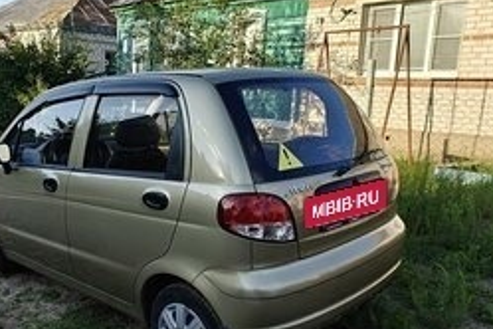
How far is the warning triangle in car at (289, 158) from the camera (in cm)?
252.2
